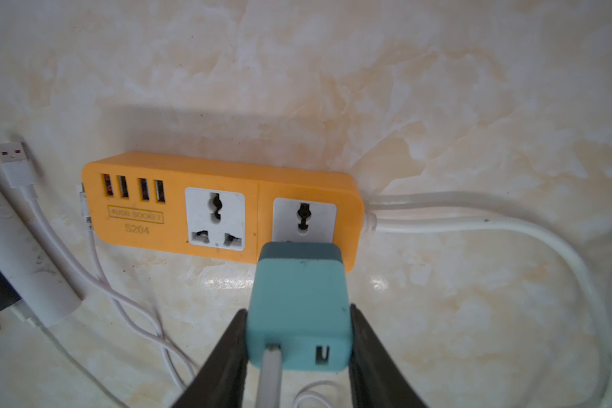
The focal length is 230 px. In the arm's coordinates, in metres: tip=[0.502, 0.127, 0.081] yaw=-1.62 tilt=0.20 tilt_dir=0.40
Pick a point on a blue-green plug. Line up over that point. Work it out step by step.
Blue-green plug: at (299, 282)
Where the gripper would land: (299, 326)
Gap right in the picture ~ -0.001 m
Gap up in the picture ~ 0.017 m
Picture right, in the arm's axes = (cos(yaw), sin(yaw)) = (cos(-1.62), sin(-1.62)) = (-0.049, -0.999)
Picture up, in the arm's axes = (-sin(yaw), cos(yaw)) = (0.999, -0.049)
Move = gap right * picture right + gap up * picture up = -0.001 * (-0.049, -0.999) + 0.017 * (0.999, -0.049) = (0.017, 0.000) m
Target = tip + move = (0.502, 0.127) + (0.017, 0.000) = (0.519, 0.127) m
Length of the move = sqrt(0.017**2 + 0.000**2) = 0.017 m
Lined up to begin with (within 0.02 m)? 0.017 < 0.02, so yes
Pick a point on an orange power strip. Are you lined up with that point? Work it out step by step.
Orange power strip: at (170, 233)
Where the gripper would land: (299, 326)
Gap right in the picture ~ -0.078 m
Gap up in the picture ~ 0.019 m
Picture right, in the arm's axes = (cos(yaw), sin(yaw)) = (cos(-1.62), sin(-1.62)) = (-0.049, -0.999)
Picture up, in the arm's axes = (-sin(yaw), cos(yaw)) = (0.999, -0.049)
Move = gap right * picture right + gap up * picture up = -0.078 * (-0.049, -0.999) + 0.019 * (0.999, -0.049) = (0.023, 0.077) m
Target = tip + move = (0.502, 0.127) + (0.023, 0.077) = (0.525, 0.204) m
Length of the move = sqrt(0.023**2 + 0.077**2) = 0.080 m
Lined up (within 0.02 m)? 0.080 >= 0.02, so no
